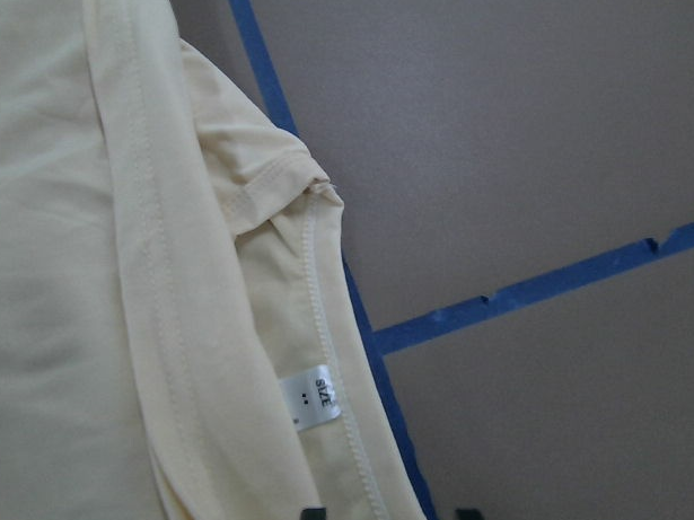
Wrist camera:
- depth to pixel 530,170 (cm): 23
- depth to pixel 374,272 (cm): 22
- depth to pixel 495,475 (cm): 19
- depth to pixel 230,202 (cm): 22
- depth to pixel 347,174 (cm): 23
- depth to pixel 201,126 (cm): 23
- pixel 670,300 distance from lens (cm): 21
